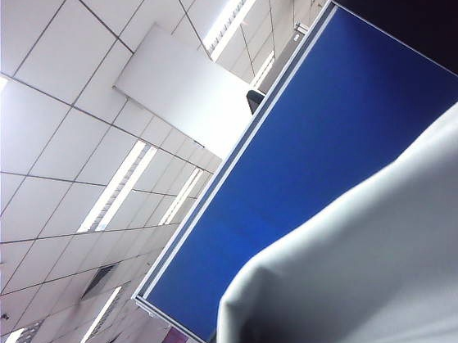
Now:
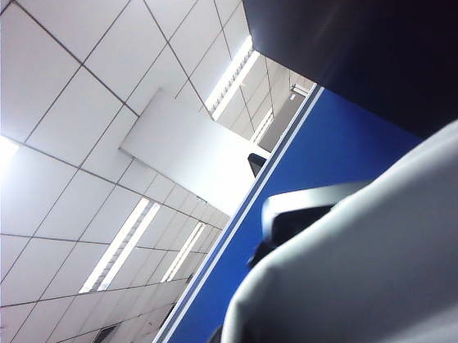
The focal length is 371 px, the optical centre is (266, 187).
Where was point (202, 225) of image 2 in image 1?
[200, 171]
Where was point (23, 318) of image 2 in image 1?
[22, 254]
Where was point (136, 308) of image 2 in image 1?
[134, 248]
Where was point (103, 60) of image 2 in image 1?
out of view
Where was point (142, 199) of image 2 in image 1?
[139, 141]
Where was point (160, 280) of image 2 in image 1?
[158, 223]
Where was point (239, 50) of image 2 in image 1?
out of view
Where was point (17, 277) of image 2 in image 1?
[14, 214]
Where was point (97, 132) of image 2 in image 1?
[90, 68]
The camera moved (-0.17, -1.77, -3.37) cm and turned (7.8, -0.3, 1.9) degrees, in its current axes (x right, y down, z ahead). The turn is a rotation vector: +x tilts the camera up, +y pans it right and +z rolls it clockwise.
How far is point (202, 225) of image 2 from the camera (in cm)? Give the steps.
Match in image 1: (200, 171)
Lens distortion: small
Corrected for the turn = (200, 171) rotated by (-7.8, 0.3, -1.9) degrees = (202, 224)
Shift in y = 224 - 225 = -1 px, too small to triangulate
Depth by eye ≈ 442.2 cm
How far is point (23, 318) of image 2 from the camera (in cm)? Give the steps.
Match in image 1: (22, 254)
Lens distortion: small
Corrected for the turn = (22, 254) rotated by (-7.8, 0.3, -1.9) degrees = (19, 316)
Shift in x = 19 - 23 = -4 px, too small to triangulate
Depth by eye ≈ 233.1 cm
